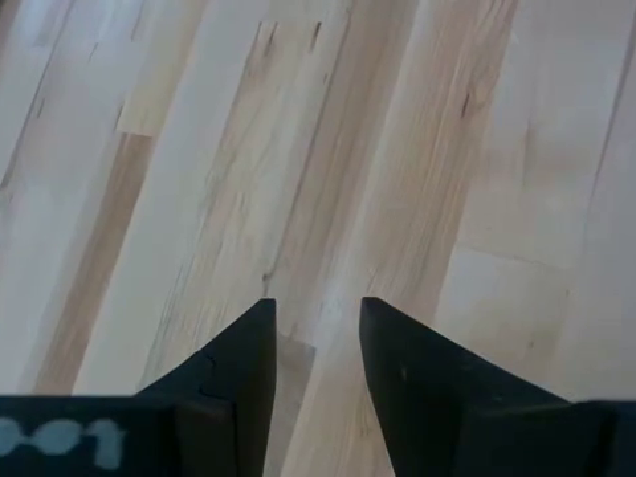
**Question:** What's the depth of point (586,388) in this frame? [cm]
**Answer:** Approximately 16.0 cm.

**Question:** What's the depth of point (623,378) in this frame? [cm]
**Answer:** Approximately 15.7 cm.

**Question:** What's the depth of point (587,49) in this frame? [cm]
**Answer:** Approximately 18.6 cm.

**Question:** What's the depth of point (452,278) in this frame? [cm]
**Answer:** Approximately 18.2 cm.

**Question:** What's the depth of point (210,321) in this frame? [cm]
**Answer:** Approximately 21.3 cm.

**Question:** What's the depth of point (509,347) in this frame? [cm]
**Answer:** Approximately 17.0 cm.

